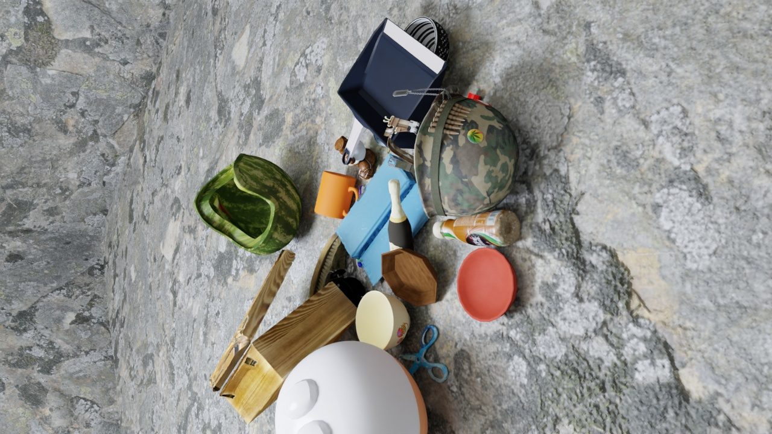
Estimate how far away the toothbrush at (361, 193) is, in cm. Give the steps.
Edge pixels: (362, 184), (359, 267)
True size parallel to the image plane ≈ 18.5 cm
Apparent size = √((362 − 359)² + (267 − 184)²) = 83 px
Focal length ≈ 550 px
Distance from the camera = focal length × true size ÷ apparent size = 550 × 18.5 ÷ 83 = 122.6 cm
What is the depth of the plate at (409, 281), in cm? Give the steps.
Edge pixels: (410, 249), (410, 303)
True size parallel to the image plane ≈ 10.1 cm
Apparent size = 303 − 249 = 54 px
Distance from the camera = focal length × true size ÷ apparent size = 550 × 10.1 ÷ 54 = 102.9 cm
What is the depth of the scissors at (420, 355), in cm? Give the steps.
Edge pixels: (432, 324), (432, 379)
True size parallel to the image plane ≈ 10.3 cm
Apparent size = 379 − 324 = 55 px
Distance from the camera = focal length × true size ÷ apparent size = 550 × 10.3 ÷ 55 = 103.0 cm
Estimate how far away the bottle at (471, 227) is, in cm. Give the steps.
Edge pixels: (432, 227), (520, 227)
True size parallel to the image plane ≈ 15.1 cm
Apparent size = 520 − 432 = 88 px
Distance from the camera = focal length × true size ÷ apparent size = 550 × 15.1 ÷ 88 = 94.4 cm
